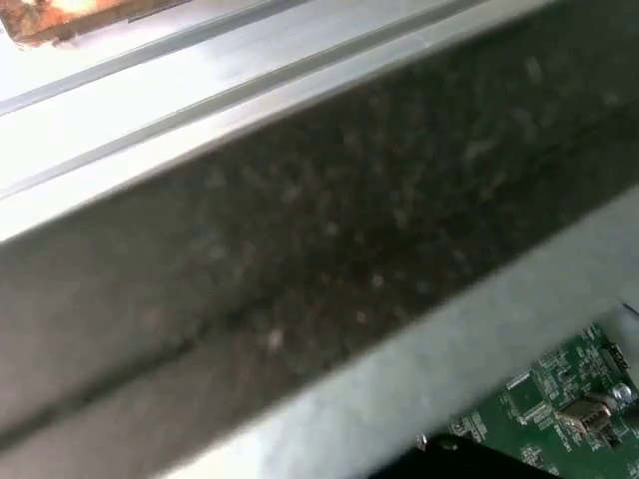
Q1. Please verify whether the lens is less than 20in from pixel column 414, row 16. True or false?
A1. True

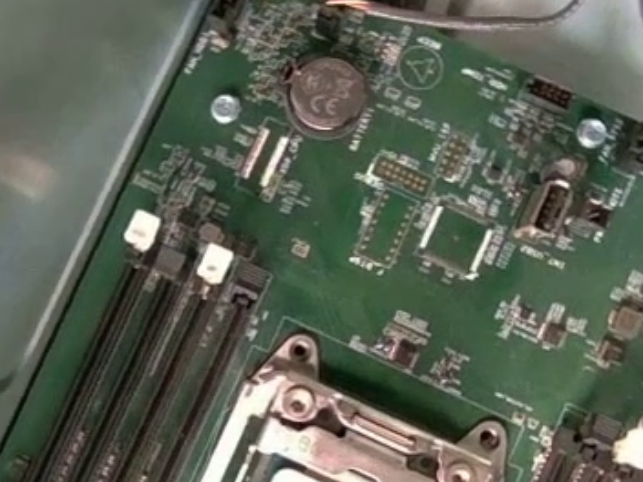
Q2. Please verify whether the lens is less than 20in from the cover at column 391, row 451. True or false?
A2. True

